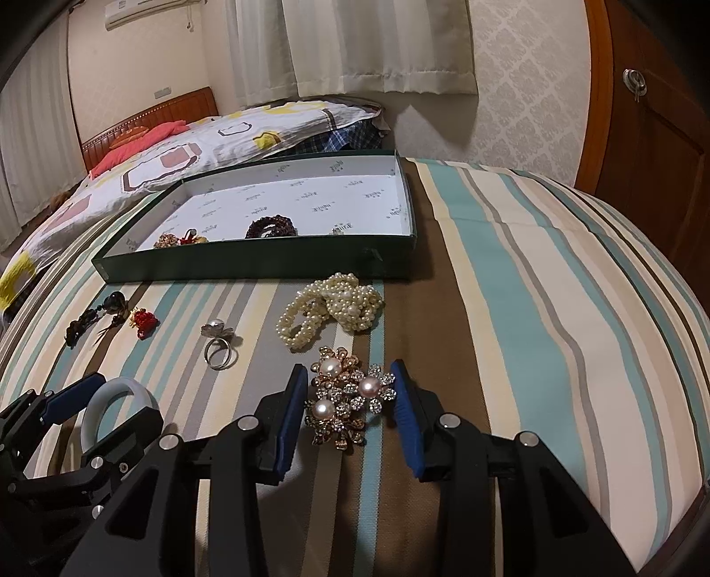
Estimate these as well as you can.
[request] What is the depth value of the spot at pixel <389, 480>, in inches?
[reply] I'd say 3.7 in.
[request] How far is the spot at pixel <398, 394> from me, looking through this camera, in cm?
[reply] It's 10.2 cm away.
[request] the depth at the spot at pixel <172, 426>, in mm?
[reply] 115 mm.
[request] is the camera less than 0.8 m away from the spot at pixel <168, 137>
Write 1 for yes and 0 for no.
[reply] 0
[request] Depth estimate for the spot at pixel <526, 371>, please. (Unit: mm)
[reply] Its depth is about 121 mm.
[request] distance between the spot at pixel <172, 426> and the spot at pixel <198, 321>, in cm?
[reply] Just about 7.7 cm.
